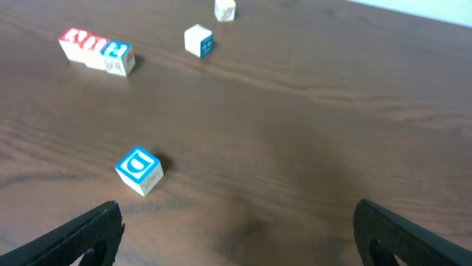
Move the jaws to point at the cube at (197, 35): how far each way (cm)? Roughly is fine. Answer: 5 cm left and 5 cm up, roughly.
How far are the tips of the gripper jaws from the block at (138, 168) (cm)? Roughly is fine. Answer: My estimate: 15 cm.
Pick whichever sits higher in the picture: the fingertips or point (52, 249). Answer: The fingertips are higher in the picture.
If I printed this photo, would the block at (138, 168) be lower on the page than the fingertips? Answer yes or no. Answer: No.
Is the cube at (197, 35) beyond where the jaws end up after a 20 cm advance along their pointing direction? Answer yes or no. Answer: yes
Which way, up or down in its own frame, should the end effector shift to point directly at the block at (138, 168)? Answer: Move down.
